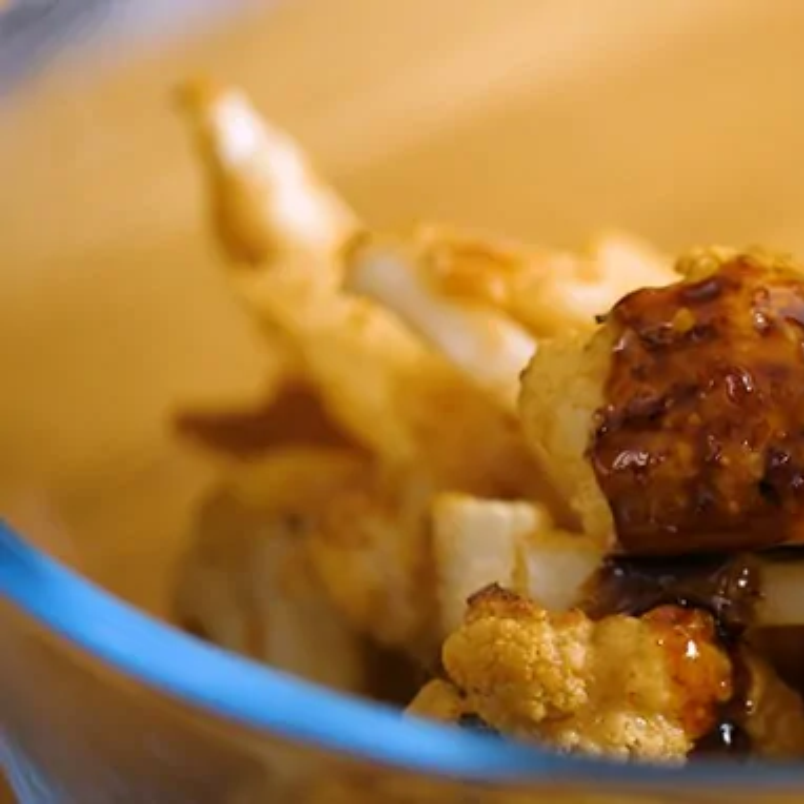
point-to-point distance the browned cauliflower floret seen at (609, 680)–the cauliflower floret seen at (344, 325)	0.08 m
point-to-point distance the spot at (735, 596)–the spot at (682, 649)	0.01 m
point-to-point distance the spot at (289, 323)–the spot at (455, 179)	0.09 m
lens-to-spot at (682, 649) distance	0.23 m
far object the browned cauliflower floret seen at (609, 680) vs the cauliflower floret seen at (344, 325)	the cauliflower floret
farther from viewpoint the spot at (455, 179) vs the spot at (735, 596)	the spot at (455, 179)
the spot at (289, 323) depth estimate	0.30 m
